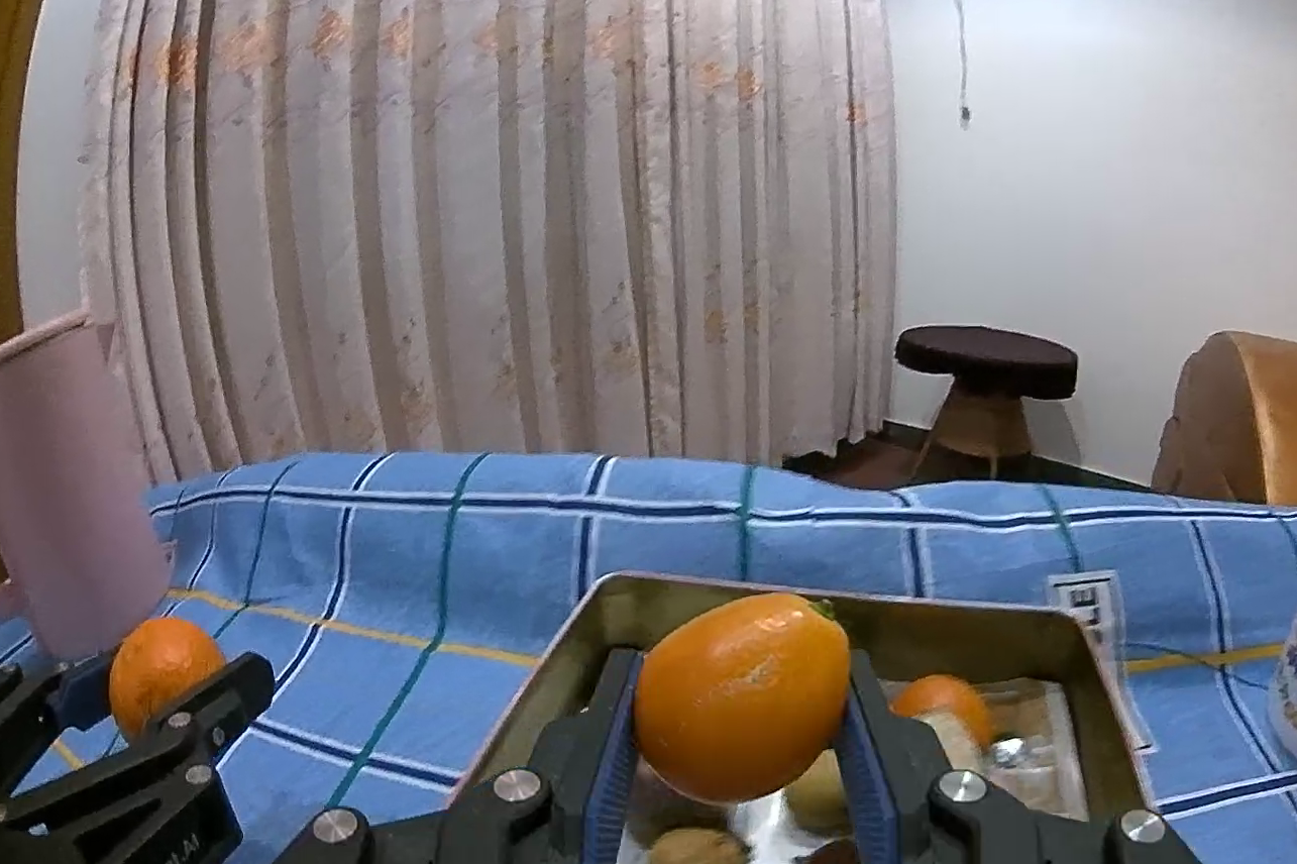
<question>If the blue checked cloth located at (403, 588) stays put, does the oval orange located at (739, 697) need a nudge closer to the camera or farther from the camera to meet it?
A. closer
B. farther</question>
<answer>B</answer>
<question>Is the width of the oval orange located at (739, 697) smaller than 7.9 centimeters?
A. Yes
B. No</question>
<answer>A</answer>
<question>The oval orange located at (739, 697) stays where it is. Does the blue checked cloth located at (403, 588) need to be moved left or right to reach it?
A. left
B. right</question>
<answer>B</answer>
